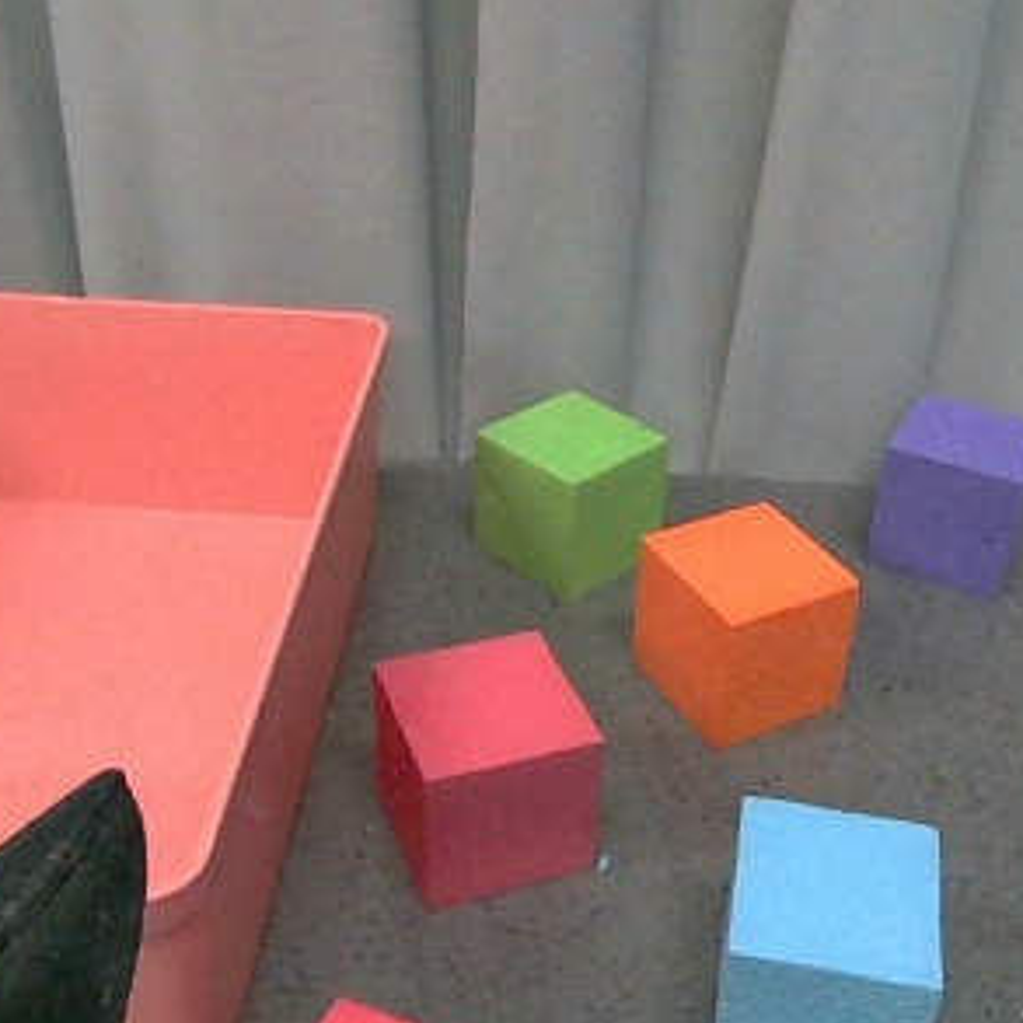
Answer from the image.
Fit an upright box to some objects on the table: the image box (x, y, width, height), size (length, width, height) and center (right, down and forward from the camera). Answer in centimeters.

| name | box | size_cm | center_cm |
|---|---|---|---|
| pink cube | [374, 632, 230, 276] | [6.3, 5.7, 6.2] | [-1.1, 9.0, 46.2] |

